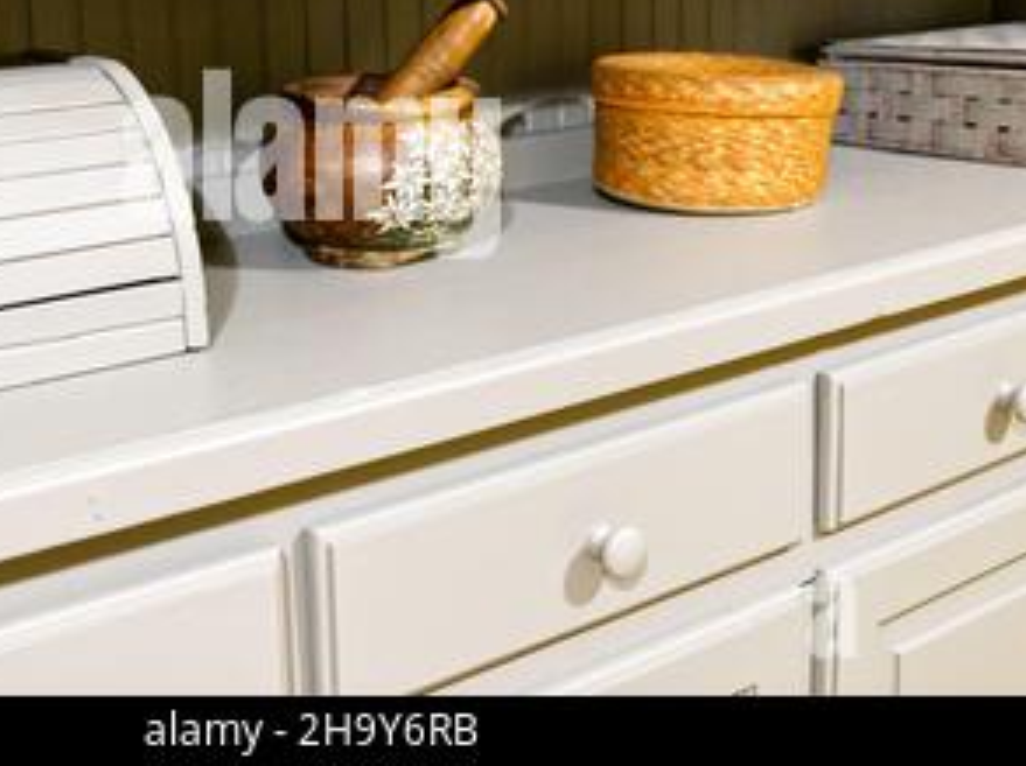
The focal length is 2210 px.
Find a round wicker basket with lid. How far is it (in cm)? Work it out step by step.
Pixel: (712, 131)
Opposite edges: (600, 127), (831, 134)
Apparent size = sqrt((831 - 600)**2 + (134 - 127)**2) = 231 px
Actual size ~ 17.7 cm
Distance from the camera = focal length * actual size / apparent size = 2210 * 17.7 / 231 = 169.3 cm
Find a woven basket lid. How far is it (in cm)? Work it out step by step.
Pixel: (716, 85)
Opposite edges: (593, 78), (842, 92)
Apparent size = sqrt((842 - 593)**2 + (92 - 78)**2) = 249 px
Actual size ~ 19.0 cm
Distance from the camera = focal length * actual size / apparent size = 2210 * 19.0 / 249 = 168.6 cm
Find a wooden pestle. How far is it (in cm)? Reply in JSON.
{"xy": [449, 47], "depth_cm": 153.8}
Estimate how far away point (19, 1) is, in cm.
162.2
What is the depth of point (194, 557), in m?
1.266
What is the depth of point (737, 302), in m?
1.459
